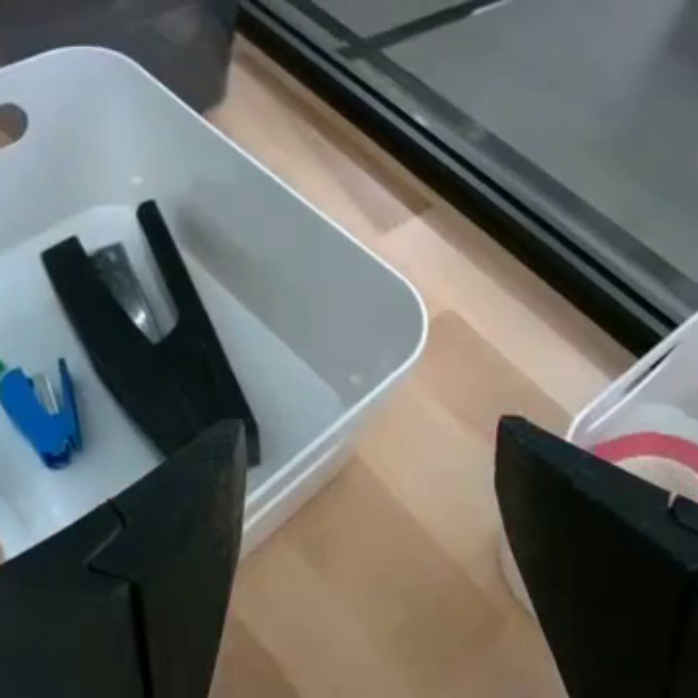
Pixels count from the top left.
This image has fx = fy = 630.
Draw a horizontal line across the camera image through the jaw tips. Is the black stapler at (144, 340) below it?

no

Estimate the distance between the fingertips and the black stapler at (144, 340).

15.1 cm

